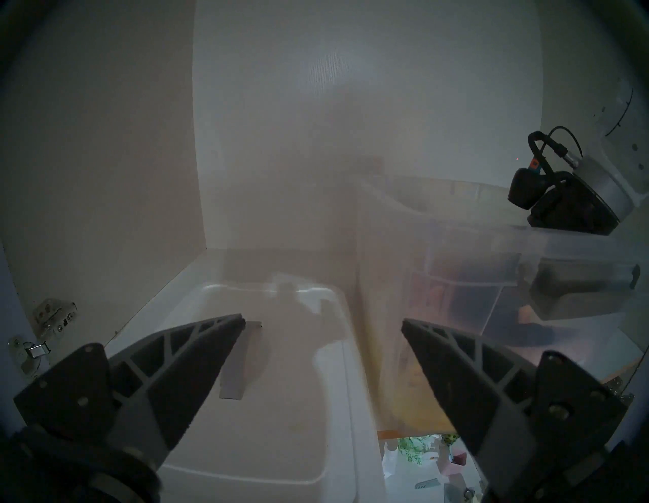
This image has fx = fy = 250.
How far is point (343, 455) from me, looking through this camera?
About 197 mm.
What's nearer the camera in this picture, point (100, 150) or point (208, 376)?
The nearer one is point (208, 376).
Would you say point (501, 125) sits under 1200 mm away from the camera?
yes
